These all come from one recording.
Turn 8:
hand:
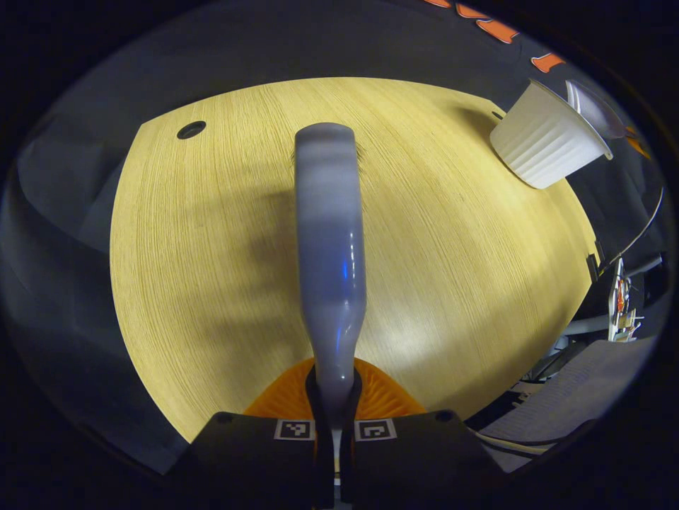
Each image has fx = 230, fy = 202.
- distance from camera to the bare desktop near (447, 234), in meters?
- 0.237 m
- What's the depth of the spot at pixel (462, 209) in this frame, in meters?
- 0.251 m
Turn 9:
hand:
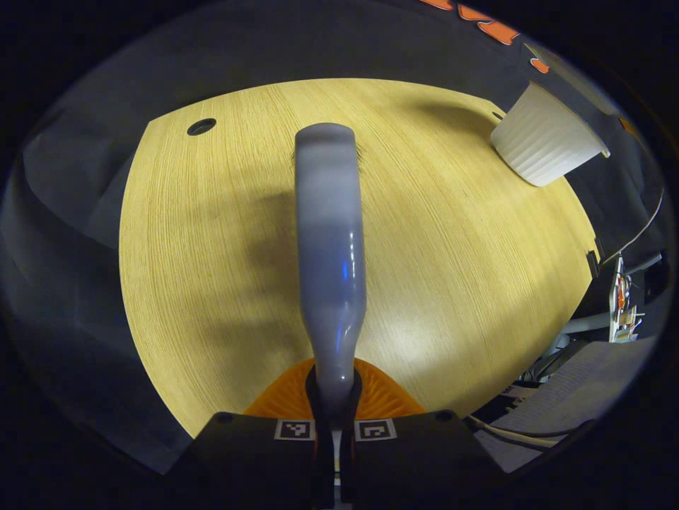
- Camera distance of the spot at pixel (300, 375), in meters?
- 0.112 m
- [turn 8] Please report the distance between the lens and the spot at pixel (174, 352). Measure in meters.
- 0.164 m
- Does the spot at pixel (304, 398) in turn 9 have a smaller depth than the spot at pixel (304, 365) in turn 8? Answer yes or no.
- yes
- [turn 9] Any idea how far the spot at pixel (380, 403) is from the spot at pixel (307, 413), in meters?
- 0.035 m
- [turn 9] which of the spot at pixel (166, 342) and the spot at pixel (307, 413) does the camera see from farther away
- the spot at pixel (166, 342)
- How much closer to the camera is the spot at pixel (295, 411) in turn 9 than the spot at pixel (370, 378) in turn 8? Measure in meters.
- 0.028 m
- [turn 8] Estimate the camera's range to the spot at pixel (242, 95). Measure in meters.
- 0.272 m
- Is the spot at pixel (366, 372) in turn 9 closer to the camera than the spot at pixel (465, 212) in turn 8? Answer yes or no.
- yes
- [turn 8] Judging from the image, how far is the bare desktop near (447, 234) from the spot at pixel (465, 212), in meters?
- 0.051 m
